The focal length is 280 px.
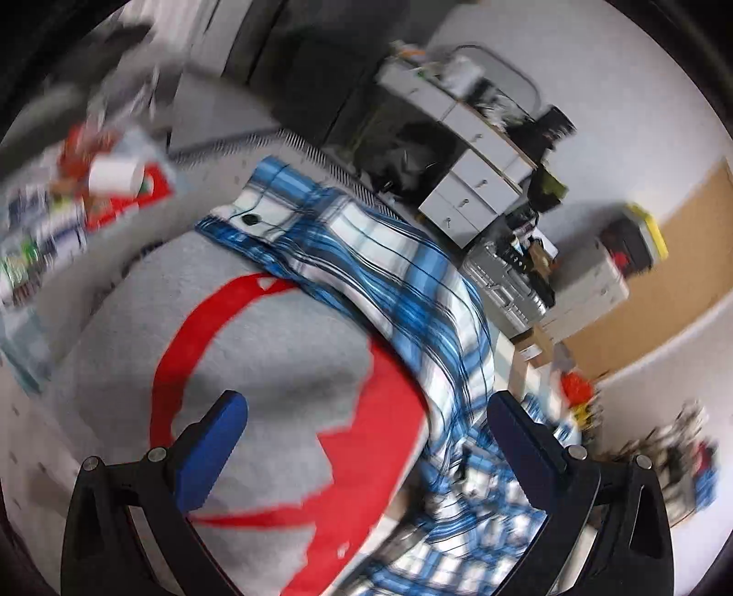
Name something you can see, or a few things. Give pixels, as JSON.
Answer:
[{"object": "grey-and-red cushion", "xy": [257, 367]}]

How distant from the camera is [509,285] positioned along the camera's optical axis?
3.610 feet

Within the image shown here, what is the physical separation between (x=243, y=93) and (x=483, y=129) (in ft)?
5.247

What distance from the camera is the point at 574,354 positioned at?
1747 mm

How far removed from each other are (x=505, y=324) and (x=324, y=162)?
1248mm

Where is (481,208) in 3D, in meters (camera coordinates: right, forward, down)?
(0.549, 1.194, -0.492)

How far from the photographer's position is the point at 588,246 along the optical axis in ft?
3.903

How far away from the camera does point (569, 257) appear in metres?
1.318

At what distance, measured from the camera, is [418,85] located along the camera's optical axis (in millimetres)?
935

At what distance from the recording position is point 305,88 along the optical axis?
46.60 inches

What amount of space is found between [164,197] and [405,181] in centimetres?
119.5

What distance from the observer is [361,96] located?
1172 mm

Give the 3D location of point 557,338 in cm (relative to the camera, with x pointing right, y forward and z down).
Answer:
(106.1, 129.9, 14.2)

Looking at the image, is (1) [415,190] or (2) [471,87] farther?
(1) [415,190]

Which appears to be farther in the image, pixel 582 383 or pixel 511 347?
pixel 582 383

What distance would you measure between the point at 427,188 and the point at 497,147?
43.6cm

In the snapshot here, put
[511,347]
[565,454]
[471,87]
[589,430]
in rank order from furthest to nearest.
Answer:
[589,430] > [471,87] > [511,347] > [565,454]

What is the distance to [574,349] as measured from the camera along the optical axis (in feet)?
5.674
